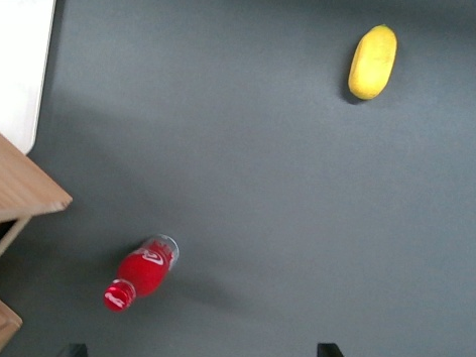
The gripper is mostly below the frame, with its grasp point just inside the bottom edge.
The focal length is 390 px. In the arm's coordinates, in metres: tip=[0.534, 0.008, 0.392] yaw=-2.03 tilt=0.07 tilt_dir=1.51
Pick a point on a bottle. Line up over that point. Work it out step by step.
Bottle: pixel (141, 273)
Spot straight below the gripper: (236, 210)
Offset right in the image ~ -0.102 m
Offset up in the image ~ -0.053 m
Image right, in the arm's axes = (cos(yaw), sin(yaw)) = (cos(-2.03), sin(-2.03)) = (-0.443, -0.896)
Image up, in the arm's axes = (-sin(yaw), cos(yaw)) = (0.896, -0.443)
Move = offset right * image right + offset up * image up = -0.102 * (-0.443, -0.896) + (-0.053) * (0.896, -0.443) = (-0.002, 0.115) m
New position = tip + move = (0.534, 0.008) + (-0.002, 0.115) = (0.532, 0.123) m
Length of the move = sqrt((-0.002)**2 + 0.115**2) = 0.115 m
Lined up before moving (within 0.02 m)? 0.115 >= 0.02, so no
